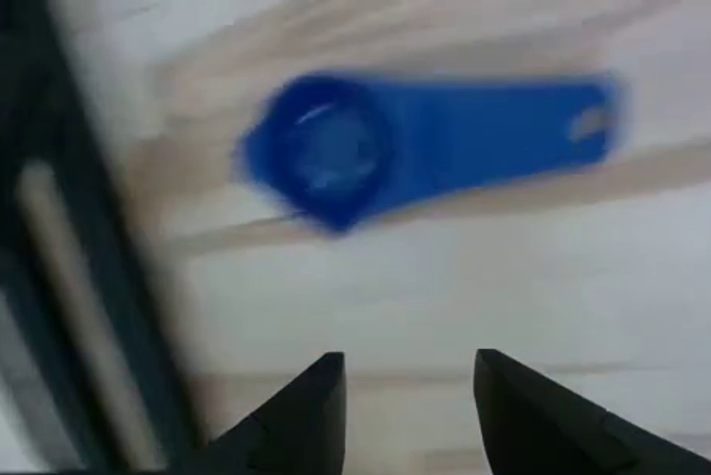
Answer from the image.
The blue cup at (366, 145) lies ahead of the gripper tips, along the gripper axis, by 12.4 cm.
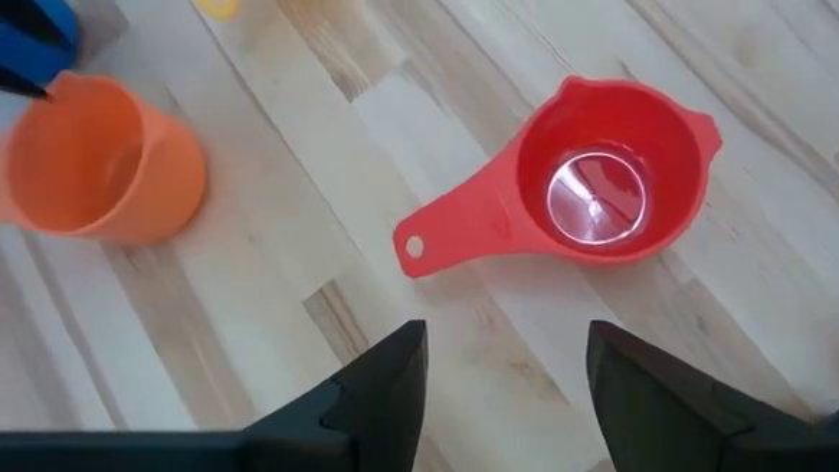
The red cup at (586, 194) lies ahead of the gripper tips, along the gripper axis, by 13.9 cm.
